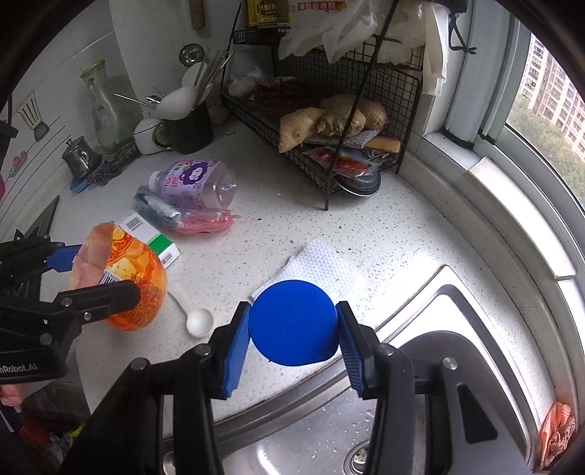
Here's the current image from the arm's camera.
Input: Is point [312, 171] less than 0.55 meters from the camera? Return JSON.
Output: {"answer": true}
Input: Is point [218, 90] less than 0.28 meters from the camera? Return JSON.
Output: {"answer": false}
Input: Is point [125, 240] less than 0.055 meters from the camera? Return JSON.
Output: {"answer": false}
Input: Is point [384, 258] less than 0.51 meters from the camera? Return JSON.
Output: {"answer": true}
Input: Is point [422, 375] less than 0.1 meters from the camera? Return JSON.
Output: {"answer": true}
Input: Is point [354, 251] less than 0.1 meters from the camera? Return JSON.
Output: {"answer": false}
